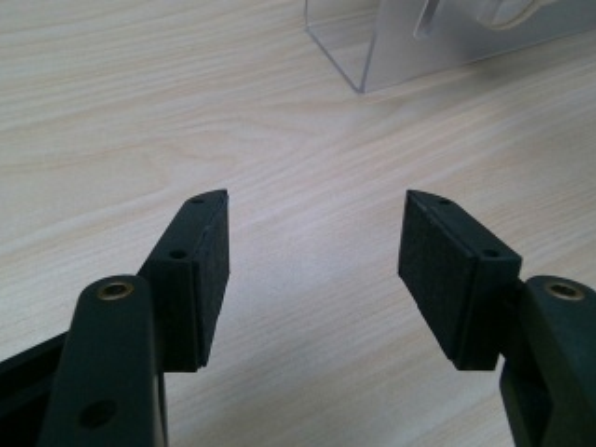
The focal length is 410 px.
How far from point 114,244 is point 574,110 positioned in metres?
0.239

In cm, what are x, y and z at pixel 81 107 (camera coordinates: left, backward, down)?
(10.5, -19.3, -5.6)

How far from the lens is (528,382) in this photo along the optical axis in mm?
70

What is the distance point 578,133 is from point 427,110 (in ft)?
0.257

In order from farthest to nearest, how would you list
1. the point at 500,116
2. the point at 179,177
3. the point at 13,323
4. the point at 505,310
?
the point at 500,116
the point at 179,177
the point at 13,323
the point at 505,310

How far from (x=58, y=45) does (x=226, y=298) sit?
17.6 centimetres

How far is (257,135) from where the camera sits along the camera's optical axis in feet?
0.627

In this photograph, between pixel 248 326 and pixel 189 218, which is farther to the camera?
pixel 248 326

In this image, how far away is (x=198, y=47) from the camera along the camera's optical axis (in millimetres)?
223

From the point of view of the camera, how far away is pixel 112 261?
151mm

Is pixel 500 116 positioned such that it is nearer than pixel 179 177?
No

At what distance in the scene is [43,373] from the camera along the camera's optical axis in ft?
0.217

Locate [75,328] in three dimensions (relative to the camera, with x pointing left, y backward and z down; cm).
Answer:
(3.4, -6.1, 1.6)

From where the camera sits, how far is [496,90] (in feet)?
0.730

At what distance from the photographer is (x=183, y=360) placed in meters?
0.080

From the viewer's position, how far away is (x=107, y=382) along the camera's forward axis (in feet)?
0.170

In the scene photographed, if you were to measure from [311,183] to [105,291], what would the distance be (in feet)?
0.388

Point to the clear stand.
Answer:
[362,56]
